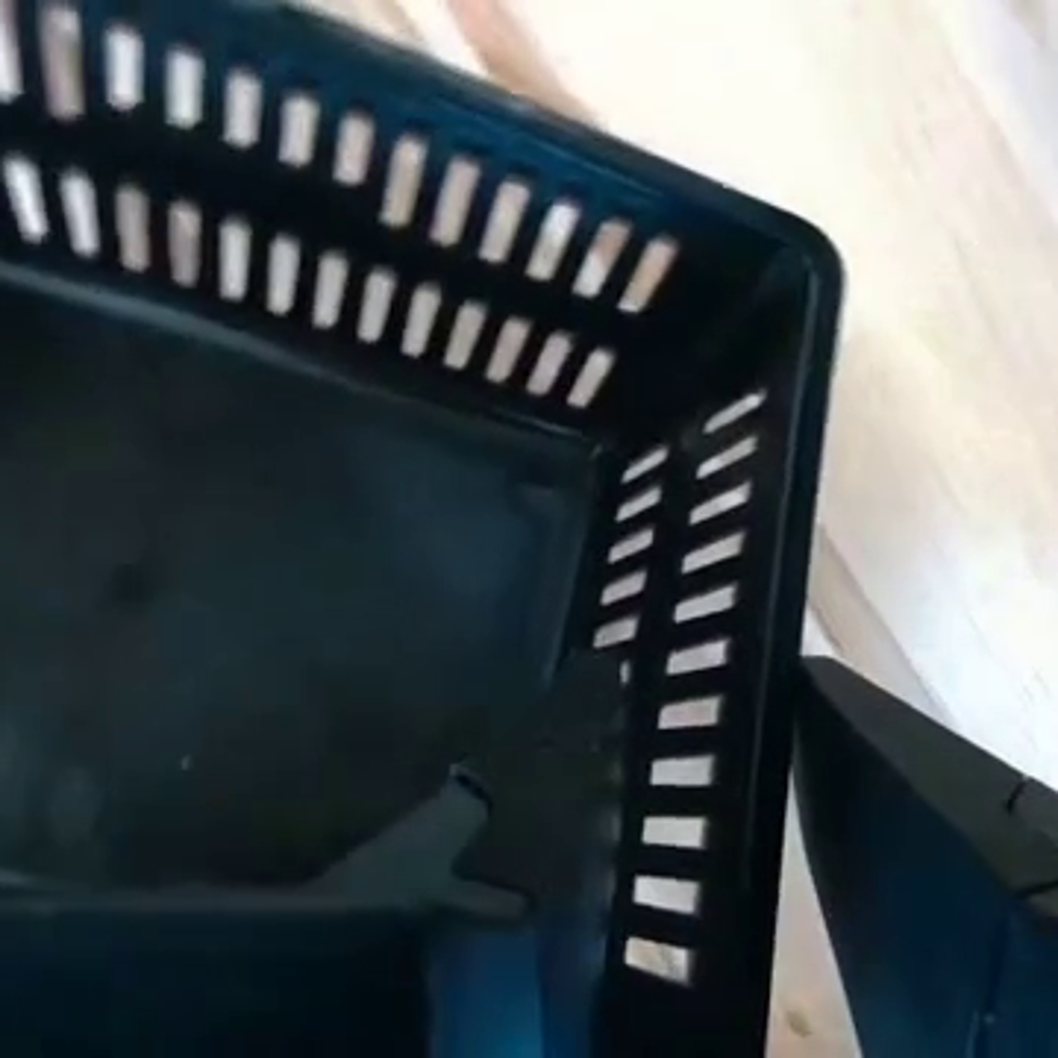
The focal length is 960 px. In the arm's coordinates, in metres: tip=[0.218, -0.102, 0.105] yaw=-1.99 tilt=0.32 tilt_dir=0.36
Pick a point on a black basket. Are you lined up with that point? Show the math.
Black basket: at (260, 298)
Where the gripper would land: (736, 678)
Error right in the image ≈ -0.100 m
Error up in the image ≈ 0.057 m
Image right, in the arm's axes = (cos(yaw), sin(yaw)) = (cos(-1.99), sin(-1.99)) = (-0.407, -0.913)
Image up, in the arm's axes = (-sin(yaw), cos(yaw)) = (0.913, -0.407)
Move = error right × image right + error up × image up = -0.100 × (-0.407, -0.913) + 0.057 × (0.913, -0.407) = (0.093, 0.068) m
Goal = tip + move = (0.218, -0.102) + (0.093, 0.068) = (0.311, -0.034) m
Length of the move = √(0.093² + 0.068²) = 0.115 m
Lined up (within 0.02 m)? 0.115 ≥ 0.02, so no
